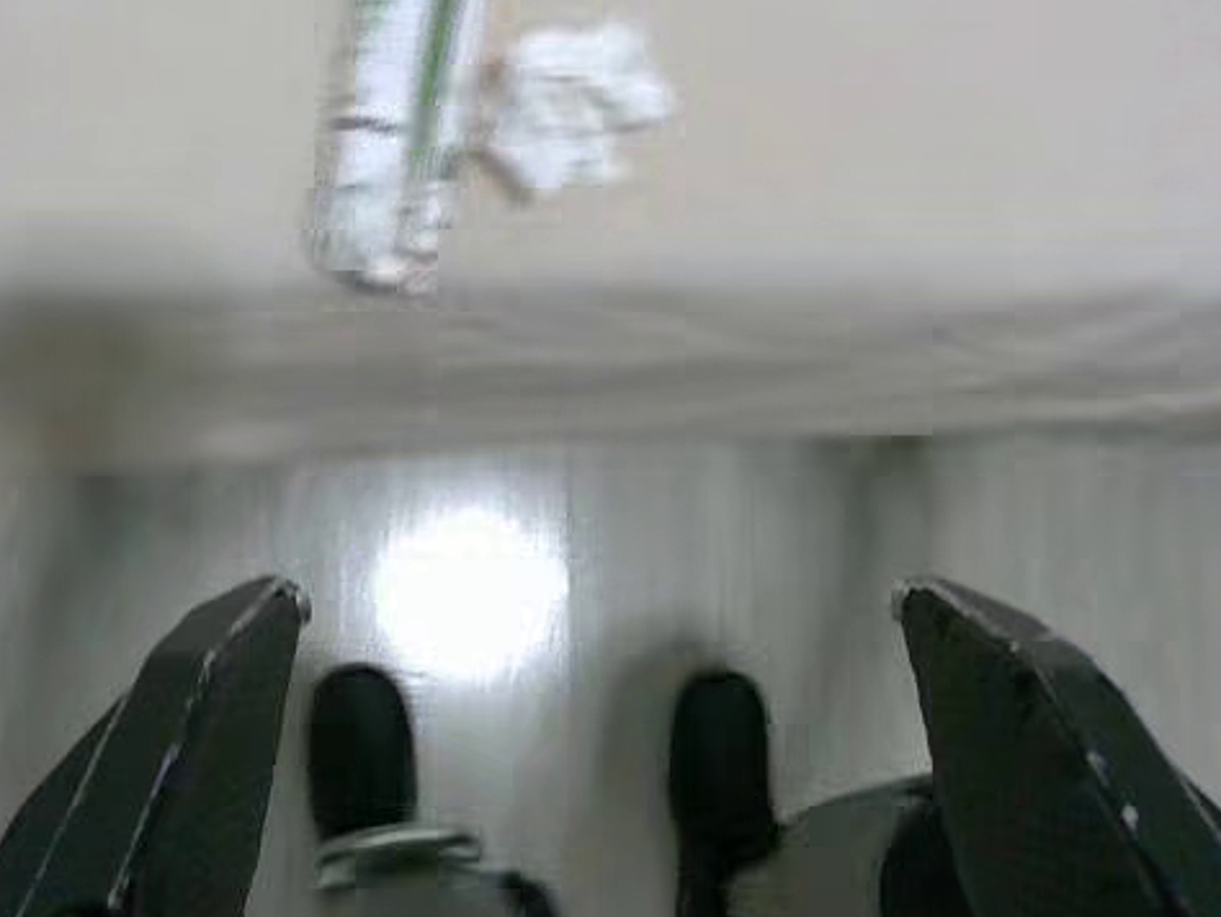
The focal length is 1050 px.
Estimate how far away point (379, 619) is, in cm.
68.7
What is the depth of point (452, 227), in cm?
27.5
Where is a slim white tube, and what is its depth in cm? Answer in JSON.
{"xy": [405, 63], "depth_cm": 27.1}
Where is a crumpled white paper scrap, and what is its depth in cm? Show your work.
Position in the image: (573, 99)
Endpoints: (481, 127), (667, 83)
Size in pixels = sqrt((667 - 481)^2 + (127 - 83)^2) = 191 px
Physical size: about 5.2 cm
Distance from the camera = focal length * physical size / size in pixels = 1050 * 5.2 / 191 = 28.6 cm
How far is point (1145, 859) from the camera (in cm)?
7.1
